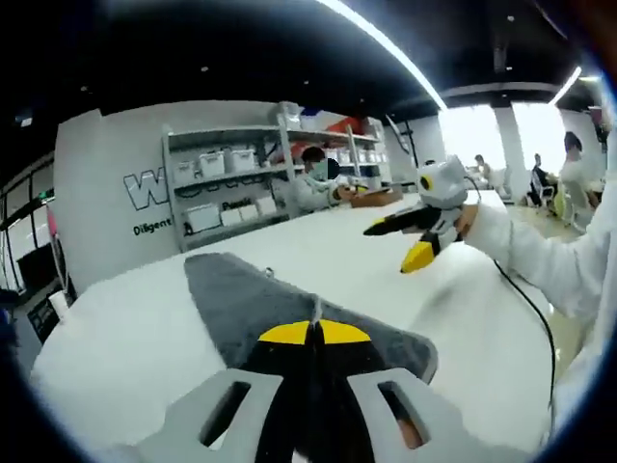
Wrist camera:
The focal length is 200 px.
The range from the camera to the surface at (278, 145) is 3116 mm.
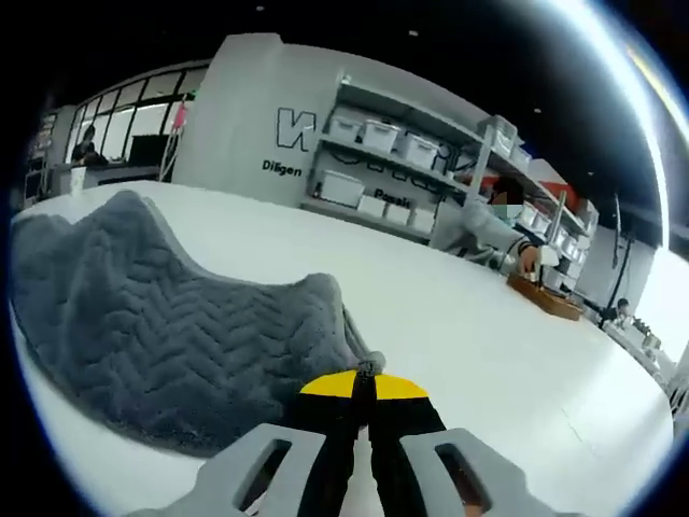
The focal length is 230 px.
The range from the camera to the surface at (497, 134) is 1749 mm.
